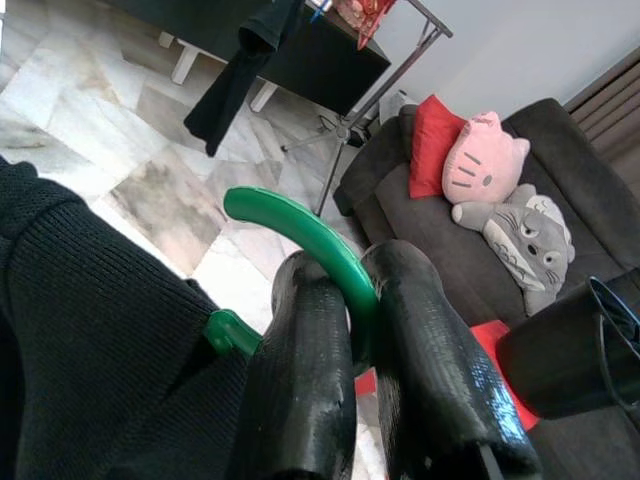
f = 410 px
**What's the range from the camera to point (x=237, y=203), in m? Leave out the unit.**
0.082

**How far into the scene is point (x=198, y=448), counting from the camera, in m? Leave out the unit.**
0.109

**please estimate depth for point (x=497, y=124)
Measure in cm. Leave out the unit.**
140.6

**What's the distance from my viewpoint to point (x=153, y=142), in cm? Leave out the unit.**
127.1

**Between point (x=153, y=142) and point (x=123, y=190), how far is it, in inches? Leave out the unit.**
9.8

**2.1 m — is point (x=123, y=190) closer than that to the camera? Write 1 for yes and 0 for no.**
1

